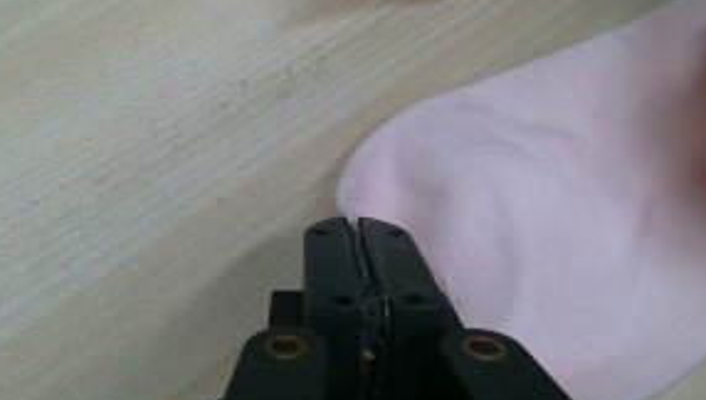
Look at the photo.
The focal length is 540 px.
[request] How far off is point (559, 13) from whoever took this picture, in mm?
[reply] 150 millimeters
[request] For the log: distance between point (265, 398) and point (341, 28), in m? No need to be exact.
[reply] 0.10 meters
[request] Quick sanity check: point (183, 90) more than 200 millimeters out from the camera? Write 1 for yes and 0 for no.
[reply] 0
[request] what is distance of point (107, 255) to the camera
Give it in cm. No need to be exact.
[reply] 11 centimeters
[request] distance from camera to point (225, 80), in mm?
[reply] 124 millimeters
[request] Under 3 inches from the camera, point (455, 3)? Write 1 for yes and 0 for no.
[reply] 0
